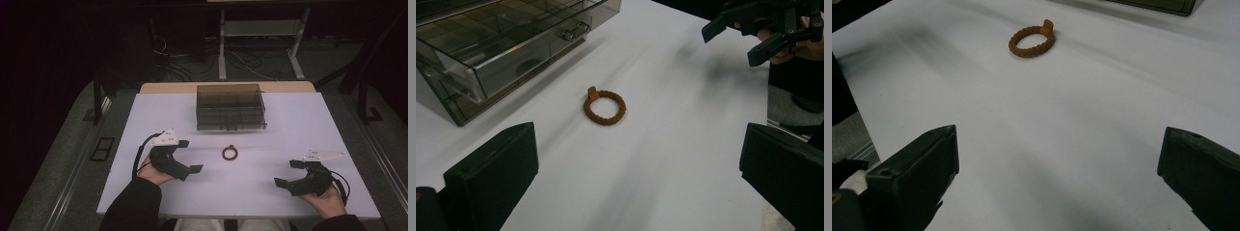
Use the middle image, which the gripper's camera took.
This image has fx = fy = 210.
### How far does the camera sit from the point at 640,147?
23.6 centimetres

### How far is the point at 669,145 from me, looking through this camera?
24.4 centimetres

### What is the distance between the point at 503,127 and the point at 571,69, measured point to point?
12.9 centimetres

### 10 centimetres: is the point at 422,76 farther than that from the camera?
Yep

